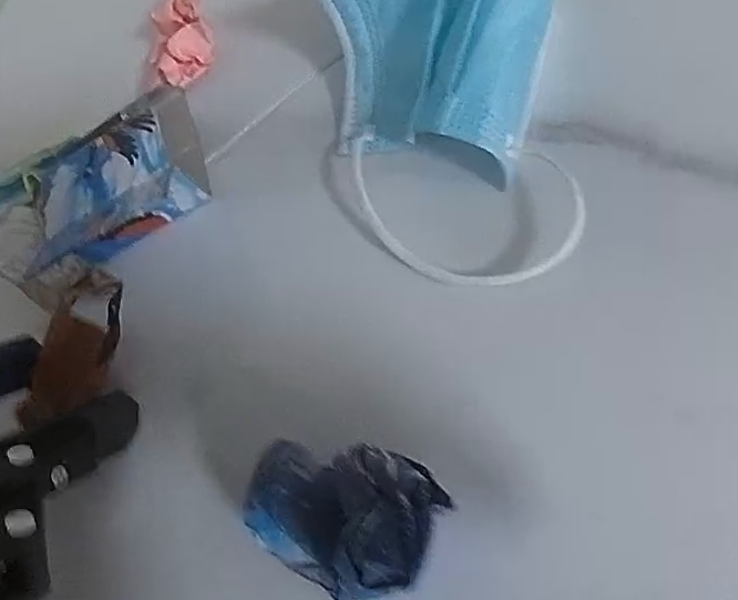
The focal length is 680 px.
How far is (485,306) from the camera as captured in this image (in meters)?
0.184

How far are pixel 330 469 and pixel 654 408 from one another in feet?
0.268

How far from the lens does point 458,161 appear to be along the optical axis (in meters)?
0.211

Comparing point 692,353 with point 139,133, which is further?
point 139,133

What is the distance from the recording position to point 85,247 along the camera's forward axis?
0.206m

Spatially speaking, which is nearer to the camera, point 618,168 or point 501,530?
point 501,530

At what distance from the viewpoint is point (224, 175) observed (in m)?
0.239

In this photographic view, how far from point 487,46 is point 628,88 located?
0.056 m

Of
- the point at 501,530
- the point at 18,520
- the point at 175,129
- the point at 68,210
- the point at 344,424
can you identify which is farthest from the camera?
the point at 175,129

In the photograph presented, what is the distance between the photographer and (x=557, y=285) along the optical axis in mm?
181

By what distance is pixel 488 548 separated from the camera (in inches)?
6.04

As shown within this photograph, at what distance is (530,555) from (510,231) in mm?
91

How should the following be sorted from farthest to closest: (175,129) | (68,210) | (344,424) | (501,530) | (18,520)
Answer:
(175,129)
(68,210)
(344,424)
(501,530)
(18,520)

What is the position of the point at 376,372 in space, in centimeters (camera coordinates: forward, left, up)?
(18.4, -0.2, -1.9)

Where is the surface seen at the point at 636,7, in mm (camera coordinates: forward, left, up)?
(230, -94, 116)

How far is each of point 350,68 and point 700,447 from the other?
0.166 m

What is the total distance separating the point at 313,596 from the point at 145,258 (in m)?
0.130

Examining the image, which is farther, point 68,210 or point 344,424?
point 68,210

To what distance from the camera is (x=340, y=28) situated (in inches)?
8.86

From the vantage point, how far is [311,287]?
20.4 cm

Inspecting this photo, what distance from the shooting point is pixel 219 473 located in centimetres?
18.4

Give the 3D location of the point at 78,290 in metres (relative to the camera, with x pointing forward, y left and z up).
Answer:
(0.209, 0.095, 0.007)

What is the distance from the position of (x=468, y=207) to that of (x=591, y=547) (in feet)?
0.340
